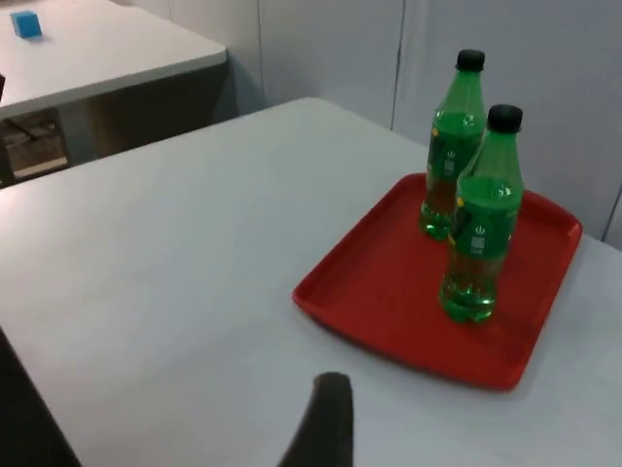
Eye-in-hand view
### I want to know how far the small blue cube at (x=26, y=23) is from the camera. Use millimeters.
1521 millimeters.

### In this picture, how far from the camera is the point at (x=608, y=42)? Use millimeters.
705 millimeters.

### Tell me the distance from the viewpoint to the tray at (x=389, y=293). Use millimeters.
702 millimeters.

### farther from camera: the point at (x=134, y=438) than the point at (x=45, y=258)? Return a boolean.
False

